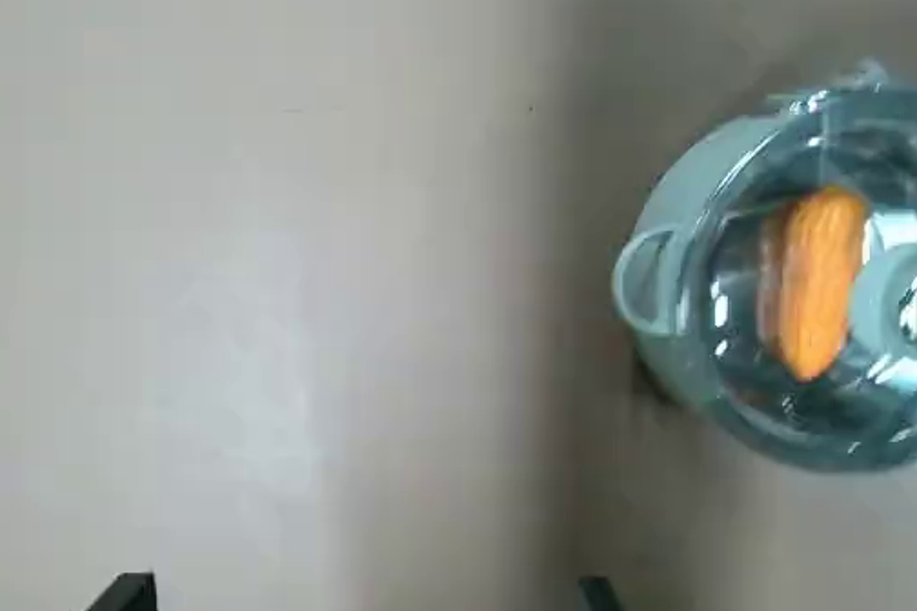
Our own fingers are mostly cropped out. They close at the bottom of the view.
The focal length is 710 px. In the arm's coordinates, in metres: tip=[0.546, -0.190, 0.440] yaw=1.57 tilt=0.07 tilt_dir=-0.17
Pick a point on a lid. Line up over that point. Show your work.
Lid: pixel (834, 279)
Going straight down, the gripper lands at: (412, 315)
Offset right in the picture ≈ 0.285 m
Offset up in the picture ≈ 0.040 m
Picture right, in the arm's axes = (cos(yaw), sin(yaw)) = (cos(1.57), sin(1.57)) = (0.001, 1.000)
Picture up, in the arm's axes = (-sin(yaw), cos(yaw)) = (-1.000, 0.001)
Move = offset right * picture right + offset up * picture up = 0.285 * (0.001, 1.000) + 0.040 * (-1.000, 0.001) = (-0.040, 0.285) m
Goal = tip + move = (0.546, -0.190) + (-0.040, 0.285) = (0.506, 0.095) m
Distance to move = sqrt((-0.040)^2 + 0.285^2) = 0.288 m
Lined up already (within 0.02 m)? 0.288 >= 0.02, so no
